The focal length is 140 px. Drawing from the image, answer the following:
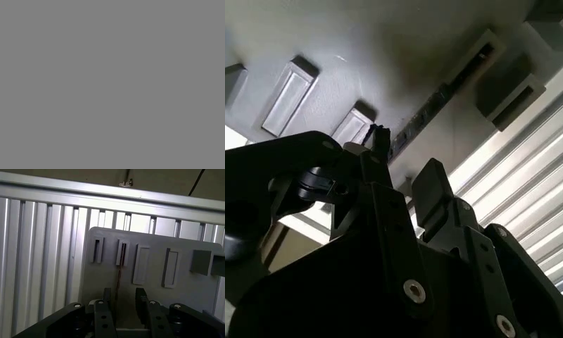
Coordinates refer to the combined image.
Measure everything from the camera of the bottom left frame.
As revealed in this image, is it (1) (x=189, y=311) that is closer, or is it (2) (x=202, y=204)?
(1) (x=189, y=311)

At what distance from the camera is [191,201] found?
212mm

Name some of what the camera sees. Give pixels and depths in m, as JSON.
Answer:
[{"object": "grey fixture tray", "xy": [102, 281], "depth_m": 0.209}]

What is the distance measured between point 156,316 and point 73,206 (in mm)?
187

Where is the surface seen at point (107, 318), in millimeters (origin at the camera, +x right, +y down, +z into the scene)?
(-3, 40, 86)

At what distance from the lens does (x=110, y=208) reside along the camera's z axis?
210mm

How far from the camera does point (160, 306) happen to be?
0.104 metres

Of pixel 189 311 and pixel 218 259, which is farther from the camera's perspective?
pixel 218 259

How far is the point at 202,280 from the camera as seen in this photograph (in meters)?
0.214

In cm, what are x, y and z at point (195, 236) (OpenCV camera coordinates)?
(12.9, -2.8, 21.5)

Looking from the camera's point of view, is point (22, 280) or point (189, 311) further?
point (22, 280)

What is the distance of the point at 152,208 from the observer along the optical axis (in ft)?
0.693

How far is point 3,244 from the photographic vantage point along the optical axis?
0.209m

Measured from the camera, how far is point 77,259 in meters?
0.214

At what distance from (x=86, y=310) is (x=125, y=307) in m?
0.116

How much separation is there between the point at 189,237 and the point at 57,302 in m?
0.230

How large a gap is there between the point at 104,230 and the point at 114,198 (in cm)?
5.2

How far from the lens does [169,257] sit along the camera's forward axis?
0.666 ft
